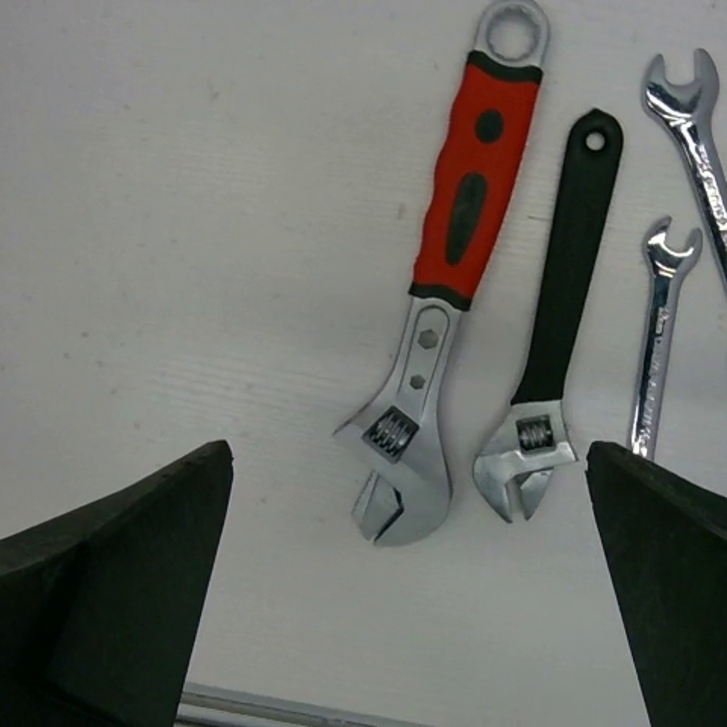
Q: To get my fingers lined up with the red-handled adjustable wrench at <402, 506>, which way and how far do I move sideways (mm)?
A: It comes to 4 mm to the left.
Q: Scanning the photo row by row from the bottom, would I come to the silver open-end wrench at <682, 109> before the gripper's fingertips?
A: No.
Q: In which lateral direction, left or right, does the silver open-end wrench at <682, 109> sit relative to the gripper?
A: right
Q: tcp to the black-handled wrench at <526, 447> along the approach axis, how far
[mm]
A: Approximately 76 mm.
